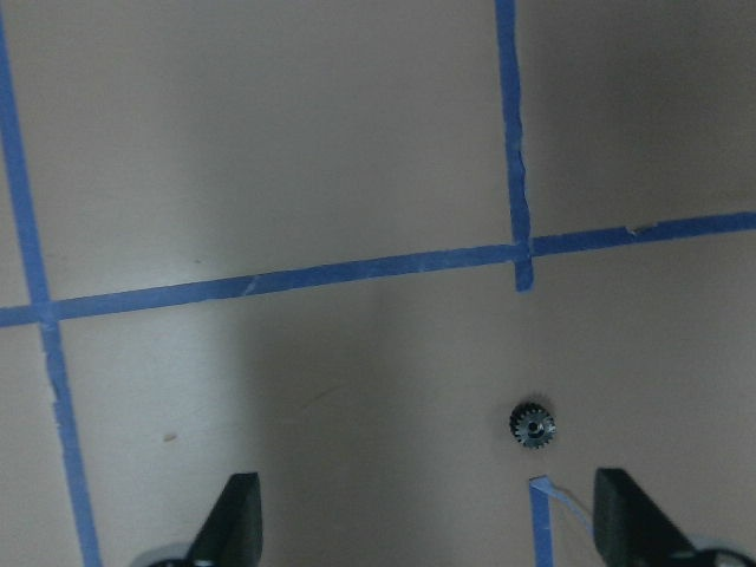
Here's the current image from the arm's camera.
Can you estimate how wide the gear actually is? [m] Return JSON.
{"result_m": 0.025}
